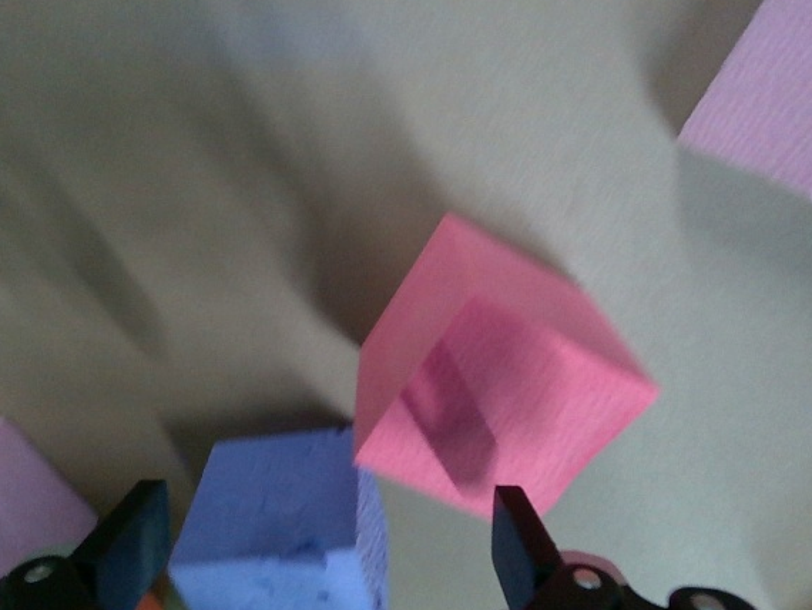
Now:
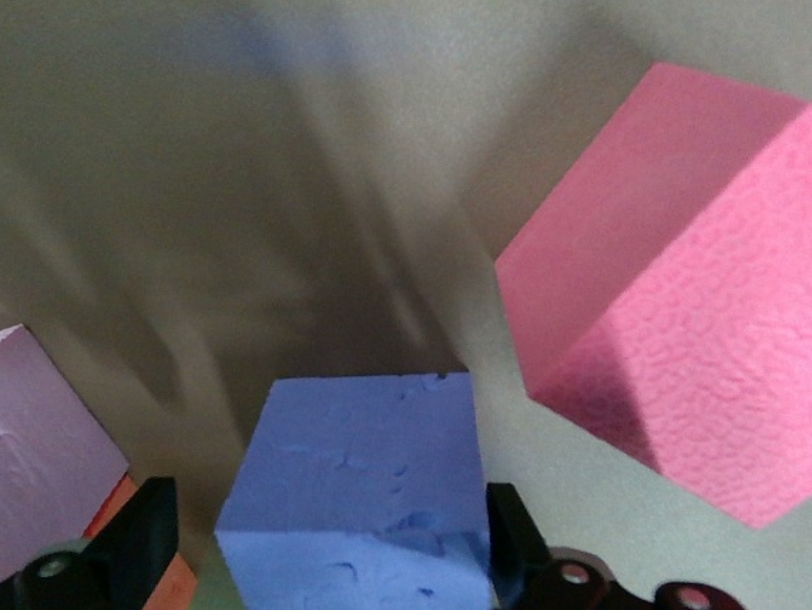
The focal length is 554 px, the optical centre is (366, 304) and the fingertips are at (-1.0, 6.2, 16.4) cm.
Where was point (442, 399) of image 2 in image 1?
[334, 450]
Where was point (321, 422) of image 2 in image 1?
[247, 475]
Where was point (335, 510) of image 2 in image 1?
[255, 542]
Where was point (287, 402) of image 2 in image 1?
[222, 462]
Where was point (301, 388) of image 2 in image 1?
[233, 449]
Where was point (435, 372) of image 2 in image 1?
[335, 427]
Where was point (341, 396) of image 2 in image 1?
[263, 454]
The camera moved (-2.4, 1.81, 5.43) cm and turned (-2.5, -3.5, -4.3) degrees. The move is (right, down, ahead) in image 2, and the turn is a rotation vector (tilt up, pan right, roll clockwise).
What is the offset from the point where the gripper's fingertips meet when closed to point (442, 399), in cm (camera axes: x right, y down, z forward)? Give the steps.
Match in image 1: (334, 450)
Lens distortion: small
Without the rotation = (334, 450) rotated by (2.5, 3.5, 4.3) degrees = (358, 423)
Disparity in x = 358 - 442 = -84 px
Pixels from centre = 358 - 366 = -8 px
Depth = (focal length · move right - pixels from centre · move ahead) / disparity = (554 · (-2.4) - (-8) · 5.43) / (-84) = (-1329.6 - (-43.44)) / (-84) = -1286.16 / (-84) = 15.3 cm
Right of the camera = (x - centre x) · depth / focal length = (442 - 366) · 15.3 / 554 = 2.1 cm
Down from the camera = (y - centre y) · depth / focal length = (399 - 304) · 15.3 / 554 = 2.6 cm
From the fingertips = (right, down, depth) - fingertips = (2.1, 2.6, 15.3) - (-1.0, 6.2, 16.4) = (3.1, -3.6, -1.1) cm
Between the fingers? no
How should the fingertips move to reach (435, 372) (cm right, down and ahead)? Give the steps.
Match in image 1: (335, 427)
Lens distortion: small
Without the rotation = (335, 427) rotated by (2.5, 3.5, 4.3) degrees = (361, 400)
Disparity in x = 361 - 435 = -74 px
Pixels from centre = 361 - 366 = -5 px
Depth = (focal length · move right - pixels from centre · move ahead) / disparity = (554 · (-2.4) - (-5) · 5.43) / (-74) = (-1329.6 - (-27.15)) / (-74) = -1302.45 / (-74) = 17.6 cm
Right of the camera = (x - centre x) · depth / focal length = (435 - 366) · 17.6 / 554 = 2.2 cm
Down from the camera = (y - centre y) · depth / focal length = (372 - 304) · 17.6 / 554 = 2.2 cm
From the fingertips = (right, down, depth) - fingertips = (2.2, 2.2, 17.6) - (-1.0, 6.2, 16.4) = (3.2, -4.0, 1.2) cm
Between the fingers? no
